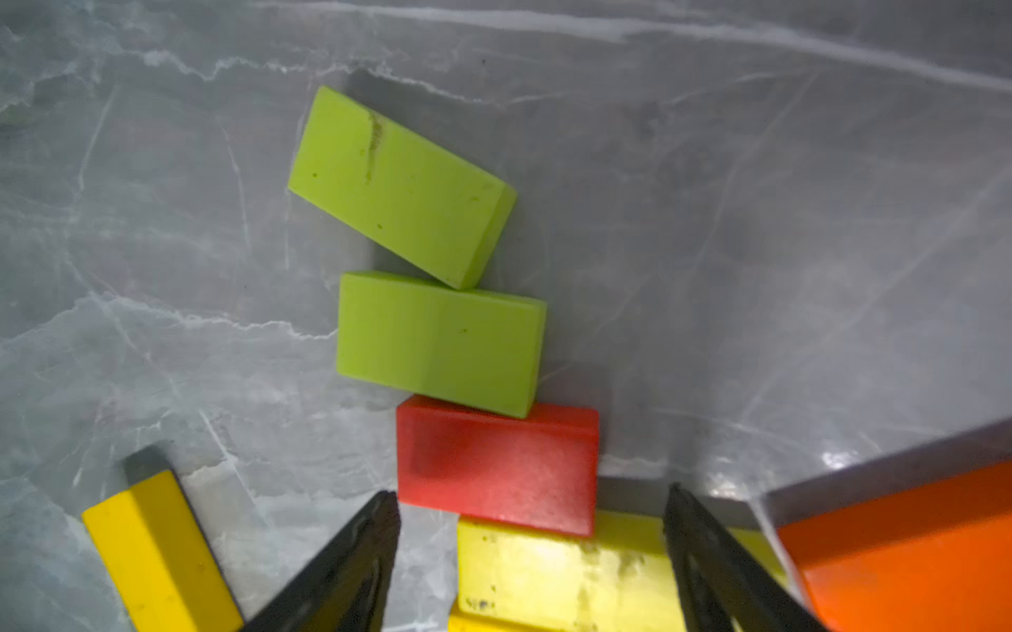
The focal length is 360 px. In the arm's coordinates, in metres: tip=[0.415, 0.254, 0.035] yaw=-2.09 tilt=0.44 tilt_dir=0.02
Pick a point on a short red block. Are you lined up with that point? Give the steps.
Short red block: pixel (496, 464)
Spot straight below the gripper: (524, 497)
Gap right in the picture ≈ -0.008 m
Gap up in the picture ≈ 0.009 m
Picture right, in the arm's axes = (cos(yaw), sin(yaw)) = (cos(-2.09), sin(-2.09)) = (-0.496, -0.868)
Picture up, in the arm's axes = (-sin(yaw), cos(yaw)) = (0.868, -0.496)
Move = gap right · picture right + gap up · picture up = -0.008 · (-0.496, -0.868) + 0.009 · (0.868, -0.496) = (0.012, 0.002) m
New position = tip + move = (0.415, 0.254) + (0.012, 0.002) = (0.427, 0.256) m
Distance to move = √(0.012² + 0.002²) = 0.012 m
Lined up (within 0.02 m)? 0.012 < 0.02, so yes
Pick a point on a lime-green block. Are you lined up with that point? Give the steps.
Lime-green block: pixel (439, 342)
Spot straight below the gripper: (524, 497)
Gap right in the picture ≈ -0.025 m
Gap up in the picture ≈ 0.041 m
Picture right, in the arm's axes = (cos(yaw), sin(yaw)) = (cos(-2.09), sin(-2.09)) = (-0.496, -0.868)
Picture up, in the arm's axes = (-sin(yaw), cos(yaw)) = (0.868, -0.496)
Move = gap right · picture right + gap up · picture up = -0.025 · (-0.496, -0.868) + 0.041 · (0.868, -0.496) = (0.048, 0.001) m
New position = tip + move = (0.415, 0.254) + (0.048, 0.001) = (0.463, 0.255) m
Distance to move = √(0.048² + 0.001²) = 0.048 m
Lined up (within 0.02 m)? 0.048 ≥ 0.02, so no
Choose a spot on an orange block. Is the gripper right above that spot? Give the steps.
Orange block: pixel (904, 546)
Spot straight below the gripper: (524, 497)
Gap right in the picture ≈ 0.092 m
Gap up in the picture ≈ 0.001 m
Picture right, in the arm's axes = (cos(yaw), sin(yaw)) = (cos(-2.09), sin(-2.09)) = (-0.496, -0.868)
Picture up, in the arm's axes = (-sin(yaw), cos(yaw)) = (0.868, -0.496)
Move = gap right · picture right + gap up · picture up = 0.092 · (-0.496, -0.868) + 0.001 · (0.868, -0.496) = (-0.045, -0.080) m
New position = tip + move = (0.415, 0.254) + (-0.045, -0.080) = (0.370, 0.174) m
Distance to move = √((-0.045)² + (-0.080)²) = 0.092 m
Lined up (within 0.02 m)? 0.092 ≥ 0.02, so no
